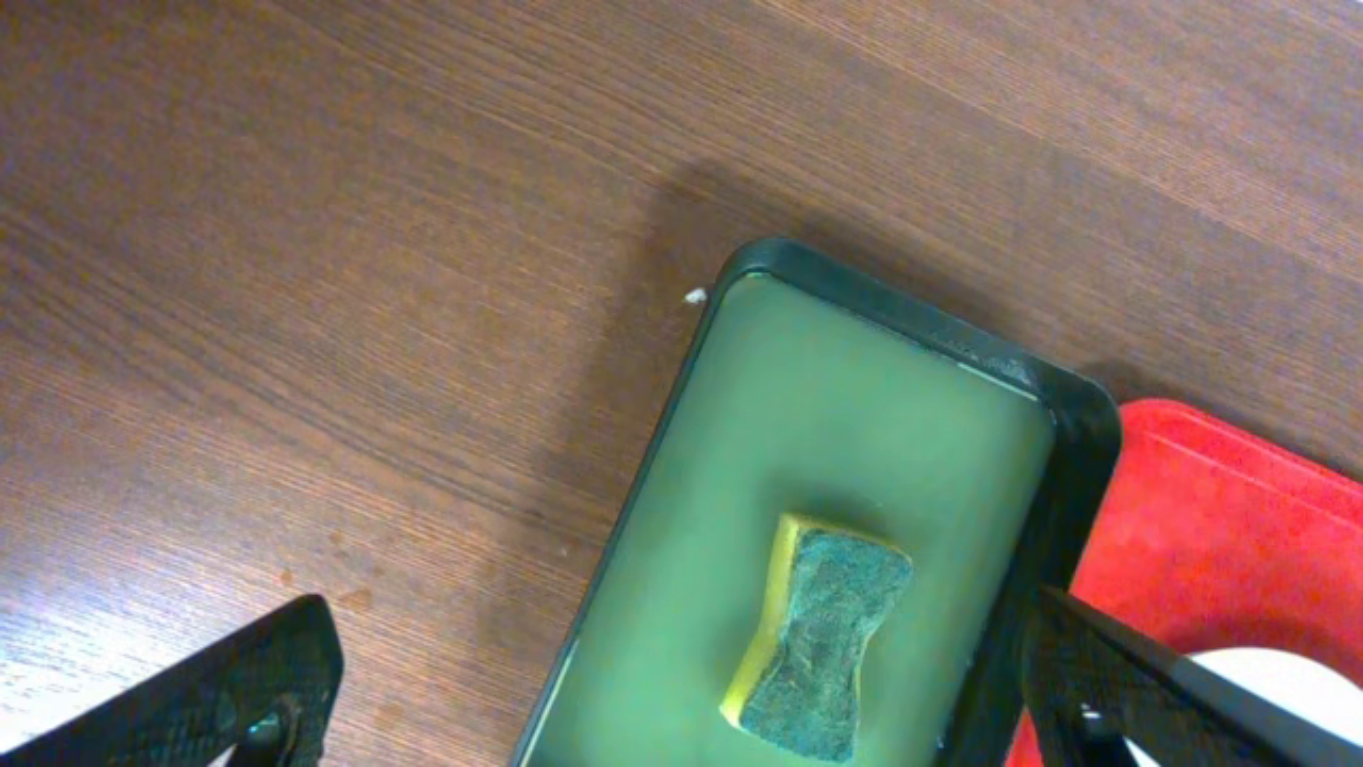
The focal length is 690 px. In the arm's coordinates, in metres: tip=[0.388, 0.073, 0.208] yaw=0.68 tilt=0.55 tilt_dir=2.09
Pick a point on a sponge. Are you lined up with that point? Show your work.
Sponge: at (840, 574)
Spot straight below the gripper: (635, 503)
Gap right in the picture ~ 0.085 m
Gap up in the picture ~ -0.028 m
Picture right, in the arm's axes = (cos(yaw), sin(yaw)) = (cos(0.68), sin(0.68)) = (0.778, 0.629)
Picture up, in the arm's axes = (-sin(yaw), cos(yaw)) = (-0.629, 0.778)
Move = gap right * picture right + gap up * picture up = 0.085 * (0.778, 0.629) + (-0.028) * (-0.629, 0.778) = (0.084, 0.032) m
Target = tip + move = (0.388, 0.073) + (0.084, 0.032) = (0.472, 0.105) m
Distance to move = sqrt(0.084**2 + 0.032**2) = 0.090 m
Lined up (within 0.02 m)? 0.090 >= 0.02, so no
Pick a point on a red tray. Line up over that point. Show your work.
Red tray: at (1223, 555)
Spot straight below the gripper: (635, 503)
Gap right in the picture ~ 0.290 m
Gap up in the picture ~ -0.025 m
Picture right, in the arm's axes = (cos(yaw), sin(yaw)) = (cos(0.68), sin(0.68)) = (0.778, 0.629)
Picture up, in the arm's axes = (-sin(yaw), cos(yaw)) = (-0.629, 0.778)
Move = gap right * picture right + gap up * picture up = 0.290 * (0.778, 0.629) + (-0.025) * (-0.629, 0.778) = (0.241, 0.163) m
Target = tip + move = (0.388, 0.073) + (0.241, 0.163) = (0.629, 0.236) m
Distance to move = sqrt(0.241**2 + 0.163**2) = 0.291 m
Lined up before moving (within 0.02 m)? 0.291 >= 0.02, so no
